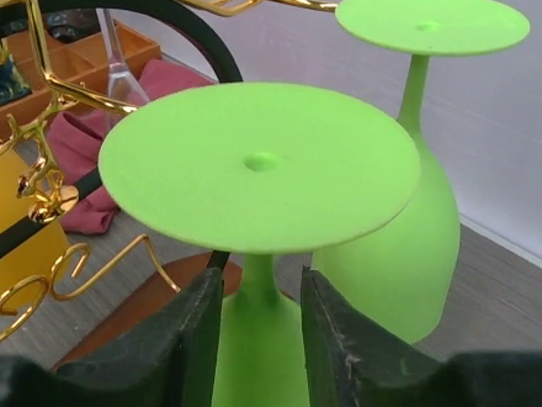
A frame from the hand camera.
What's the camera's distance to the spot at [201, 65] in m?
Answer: 0.698 m
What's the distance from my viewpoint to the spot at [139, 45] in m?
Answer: 0.673 m
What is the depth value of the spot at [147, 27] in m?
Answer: 0.753 m
